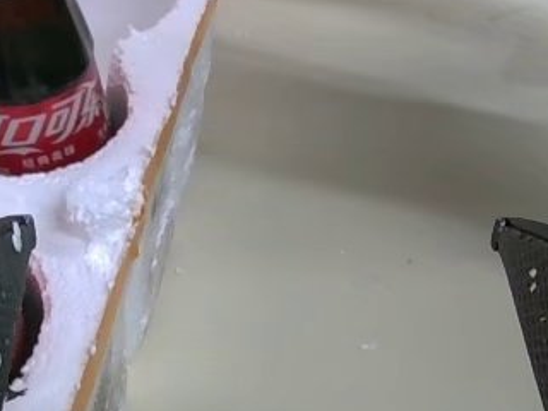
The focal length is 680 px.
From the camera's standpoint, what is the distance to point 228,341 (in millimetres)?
272

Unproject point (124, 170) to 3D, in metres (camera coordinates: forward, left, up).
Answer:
(0.193, 0.043, 0.010)

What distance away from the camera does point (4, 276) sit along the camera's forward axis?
9.0 centimetres

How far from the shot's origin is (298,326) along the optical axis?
28.0 centimetres

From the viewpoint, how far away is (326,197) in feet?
1.082

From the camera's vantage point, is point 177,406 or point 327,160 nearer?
point 177,406

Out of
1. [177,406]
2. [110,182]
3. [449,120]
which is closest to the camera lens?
[110,182]

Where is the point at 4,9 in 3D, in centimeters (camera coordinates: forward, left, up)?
(18.1, 7.5, 5.5)

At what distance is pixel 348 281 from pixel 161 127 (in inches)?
4.92

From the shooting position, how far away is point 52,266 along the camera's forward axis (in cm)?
16.9

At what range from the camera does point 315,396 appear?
26.2 centimetres

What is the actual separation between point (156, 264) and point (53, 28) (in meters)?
0.103

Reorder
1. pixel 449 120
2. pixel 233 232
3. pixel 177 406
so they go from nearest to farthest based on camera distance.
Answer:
pixel 177 406
pixel 233 232
pixel 449 120

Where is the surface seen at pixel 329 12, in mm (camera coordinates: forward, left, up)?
(443, -36, 126)

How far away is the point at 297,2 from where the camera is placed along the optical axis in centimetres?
44.6

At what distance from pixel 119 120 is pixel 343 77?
19.6 cm

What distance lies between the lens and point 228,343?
0.271 meters

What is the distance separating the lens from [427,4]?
464 mm

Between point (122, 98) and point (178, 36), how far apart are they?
3.2cm

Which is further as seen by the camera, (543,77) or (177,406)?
(543,77)

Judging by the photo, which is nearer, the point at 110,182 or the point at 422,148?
the point at 110,182

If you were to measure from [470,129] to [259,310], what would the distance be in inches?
6.72

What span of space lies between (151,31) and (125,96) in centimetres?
3.3
